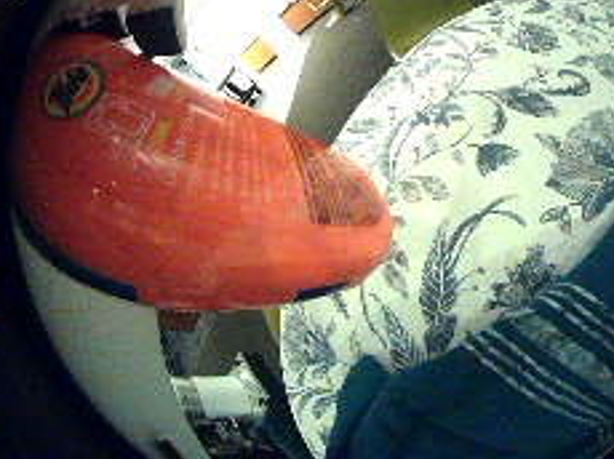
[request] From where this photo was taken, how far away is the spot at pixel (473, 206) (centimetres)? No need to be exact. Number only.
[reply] 12
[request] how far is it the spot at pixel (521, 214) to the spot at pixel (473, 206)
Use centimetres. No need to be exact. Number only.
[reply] 4
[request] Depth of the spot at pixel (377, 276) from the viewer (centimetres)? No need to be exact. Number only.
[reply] 18
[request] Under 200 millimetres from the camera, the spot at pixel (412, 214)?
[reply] yes
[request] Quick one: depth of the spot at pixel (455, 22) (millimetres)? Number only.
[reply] 138
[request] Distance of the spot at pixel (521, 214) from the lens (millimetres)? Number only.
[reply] 93
